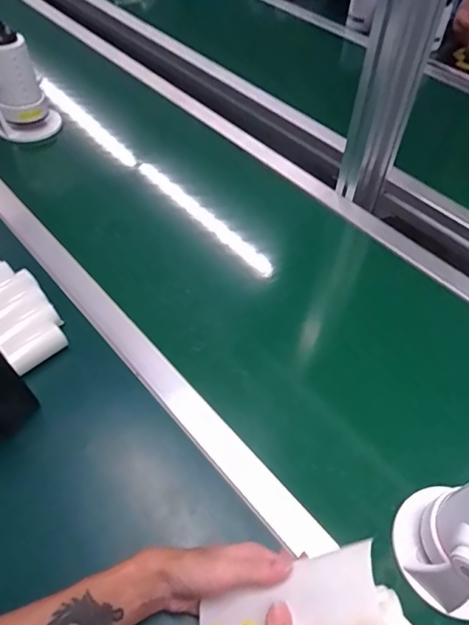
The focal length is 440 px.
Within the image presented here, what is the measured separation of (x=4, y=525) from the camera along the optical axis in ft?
1.60

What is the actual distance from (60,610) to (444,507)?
345 millimetres

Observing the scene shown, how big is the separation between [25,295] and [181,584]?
0.42 meters

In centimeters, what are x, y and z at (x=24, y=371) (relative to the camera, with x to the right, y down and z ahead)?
(-24.9, 7.3, 53.4)

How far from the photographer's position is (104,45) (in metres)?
1.22

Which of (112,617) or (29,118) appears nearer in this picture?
(112,617)

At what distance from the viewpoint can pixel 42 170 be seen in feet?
3.29

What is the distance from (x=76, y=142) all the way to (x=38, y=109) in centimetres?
10.3

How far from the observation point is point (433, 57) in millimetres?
1240

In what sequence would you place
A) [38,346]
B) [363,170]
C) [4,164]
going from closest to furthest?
[38,346] < [363,170] < [4,164]

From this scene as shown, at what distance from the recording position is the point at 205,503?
44.0 cm

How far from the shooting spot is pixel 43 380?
1.815 feet

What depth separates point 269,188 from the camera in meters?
1.21

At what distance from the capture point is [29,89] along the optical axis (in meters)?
0.88

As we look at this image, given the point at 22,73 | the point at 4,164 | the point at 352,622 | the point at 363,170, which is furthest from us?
the point at 4,164

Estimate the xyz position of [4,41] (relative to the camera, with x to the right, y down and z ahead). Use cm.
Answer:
(-38.5, -45.2, 80.9)

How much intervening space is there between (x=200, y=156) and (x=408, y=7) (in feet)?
3.34

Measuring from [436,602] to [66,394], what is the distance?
464 millimetres

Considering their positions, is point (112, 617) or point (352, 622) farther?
point (112, 617)

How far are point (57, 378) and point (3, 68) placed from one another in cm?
58.8

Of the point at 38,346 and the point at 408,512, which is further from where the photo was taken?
the point at 38,346

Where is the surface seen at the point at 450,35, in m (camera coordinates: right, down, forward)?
(0.596, -0.756, 1.248)

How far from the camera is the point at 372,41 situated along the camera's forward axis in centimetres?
62.4
